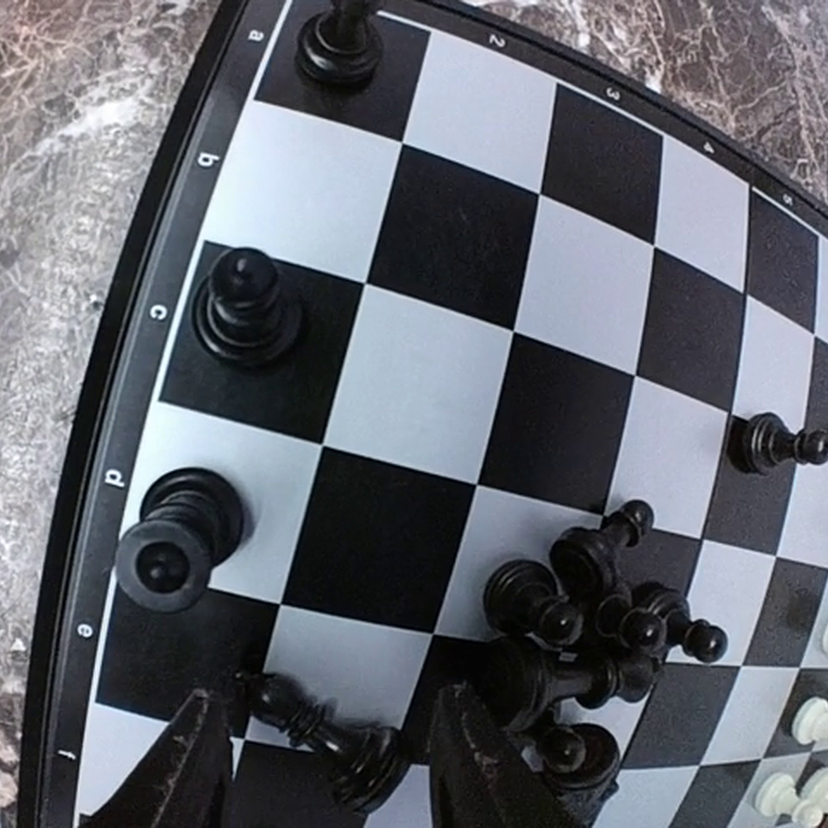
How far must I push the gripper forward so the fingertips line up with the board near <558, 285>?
5.4 cm.
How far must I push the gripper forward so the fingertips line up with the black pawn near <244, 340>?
3.1 cm.
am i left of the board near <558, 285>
Yes.
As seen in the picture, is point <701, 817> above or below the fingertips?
Below.
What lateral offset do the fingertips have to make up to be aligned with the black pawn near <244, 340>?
Left 1.5 cm.
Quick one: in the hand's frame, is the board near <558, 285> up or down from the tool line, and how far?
Up 6.2 cm.
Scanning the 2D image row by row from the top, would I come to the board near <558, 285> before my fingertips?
Yes.
